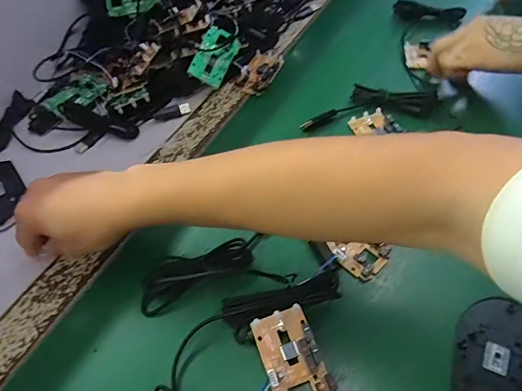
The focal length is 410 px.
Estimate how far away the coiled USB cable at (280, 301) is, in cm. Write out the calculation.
Opposite edges: (223, 320), (338, 287)
Actual span ≈ 10.3 cm
Span in pixels = sqrt((338 - 223)^2 + (320 - 287)^2) = 120 px
Distance = focal length * actual span / span in pixels = 410 * 10.3 / 120 = 35.2 cm
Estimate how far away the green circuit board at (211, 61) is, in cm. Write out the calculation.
Opposite edges: (227, 31), (200, 81)
Actual span ≈ 7.4 cm
Span in pixels = sqrt((227 - 200)^2 + (81 - 31)^2) = 57 px
Distance = focal length * actual span / span in pixels = 410 * 7.4 / 57 = 53.2 cm
